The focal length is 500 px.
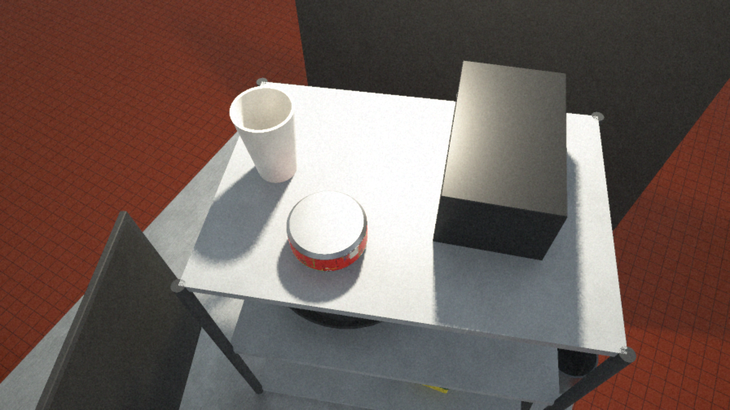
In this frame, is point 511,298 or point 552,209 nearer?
point 552,209

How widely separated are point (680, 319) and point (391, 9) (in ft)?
4.863

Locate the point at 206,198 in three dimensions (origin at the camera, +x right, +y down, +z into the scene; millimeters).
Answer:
(-353, -15, 1110)

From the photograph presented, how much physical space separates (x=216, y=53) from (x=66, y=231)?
3.798ft

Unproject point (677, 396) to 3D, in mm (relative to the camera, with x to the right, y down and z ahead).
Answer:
(1003, 616, 1599)

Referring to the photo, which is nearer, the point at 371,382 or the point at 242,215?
the point at 242,215

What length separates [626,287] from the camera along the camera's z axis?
1813 mm

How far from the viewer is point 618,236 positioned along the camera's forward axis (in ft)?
6.342

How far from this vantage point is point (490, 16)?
0.995m

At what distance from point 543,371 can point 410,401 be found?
0.267m

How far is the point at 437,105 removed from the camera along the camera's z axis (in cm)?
65.7

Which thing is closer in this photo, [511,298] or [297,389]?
[511,298]

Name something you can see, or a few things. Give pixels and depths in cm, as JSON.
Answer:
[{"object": "cup", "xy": [270, 142], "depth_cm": 52.0}, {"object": "box", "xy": [505, 162], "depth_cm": 49.1}, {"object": "can", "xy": [327, 230], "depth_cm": 51.1}]

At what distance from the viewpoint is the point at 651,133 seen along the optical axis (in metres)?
1.008

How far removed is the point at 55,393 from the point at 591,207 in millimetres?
587

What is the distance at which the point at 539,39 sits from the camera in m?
0.978

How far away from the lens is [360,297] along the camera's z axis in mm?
506

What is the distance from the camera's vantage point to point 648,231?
1943mm
